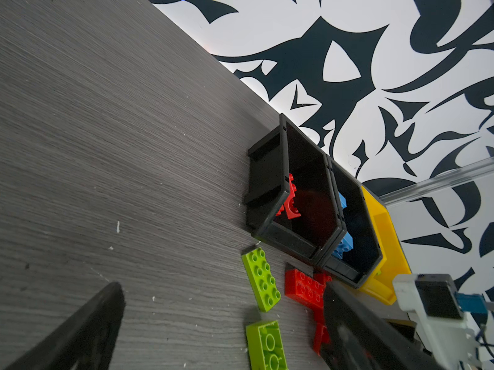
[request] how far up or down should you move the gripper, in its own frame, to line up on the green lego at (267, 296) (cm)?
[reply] Down by 14.3 cm.
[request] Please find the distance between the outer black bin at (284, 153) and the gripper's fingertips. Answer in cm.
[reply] Roughly 21.5 cm.
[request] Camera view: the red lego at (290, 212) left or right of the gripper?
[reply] Right.
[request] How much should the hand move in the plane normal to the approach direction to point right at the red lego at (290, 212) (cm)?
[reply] Right by 11.0 cm and down by 10.0 cm.
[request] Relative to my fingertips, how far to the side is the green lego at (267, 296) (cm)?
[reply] Right by 5.8 cm.
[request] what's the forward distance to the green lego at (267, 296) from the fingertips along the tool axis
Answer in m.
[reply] Roughly 0.100 m.
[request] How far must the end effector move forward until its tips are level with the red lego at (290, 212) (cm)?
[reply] Roughly 19.7 cm.
